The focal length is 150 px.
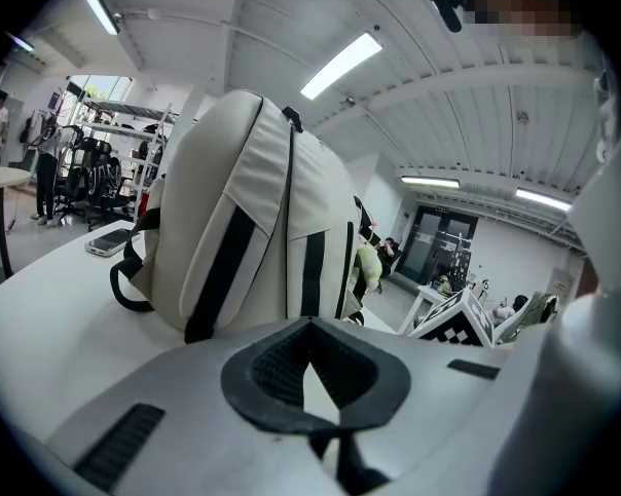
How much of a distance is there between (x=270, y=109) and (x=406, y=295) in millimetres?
4603

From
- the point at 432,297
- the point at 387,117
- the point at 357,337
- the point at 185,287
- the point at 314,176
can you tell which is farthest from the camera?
the point at 387,117

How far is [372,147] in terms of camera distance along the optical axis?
2939 millimetres

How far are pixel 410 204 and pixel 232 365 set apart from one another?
5555 mm

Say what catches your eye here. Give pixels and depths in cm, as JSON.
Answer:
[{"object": "bag", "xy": [254, 212], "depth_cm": 15.4}]

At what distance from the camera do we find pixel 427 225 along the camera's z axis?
14.267 feet

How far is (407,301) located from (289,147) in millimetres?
4174

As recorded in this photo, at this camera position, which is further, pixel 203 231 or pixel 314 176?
pixel 314 176

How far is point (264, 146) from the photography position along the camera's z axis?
6.93 inches

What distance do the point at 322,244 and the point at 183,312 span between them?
0.598ft

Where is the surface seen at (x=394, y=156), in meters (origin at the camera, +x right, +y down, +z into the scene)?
(1.897, -2.061, 2.964)

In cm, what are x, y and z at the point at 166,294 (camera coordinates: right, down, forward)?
(-16.8, 5.5, 13.8)

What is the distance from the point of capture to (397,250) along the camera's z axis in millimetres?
3346

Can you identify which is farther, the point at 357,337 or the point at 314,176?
the point at 314,176

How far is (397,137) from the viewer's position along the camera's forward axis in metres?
2.277

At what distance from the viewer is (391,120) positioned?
1.922 m

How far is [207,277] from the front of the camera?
0.135 m

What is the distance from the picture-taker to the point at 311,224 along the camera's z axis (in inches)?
7.59
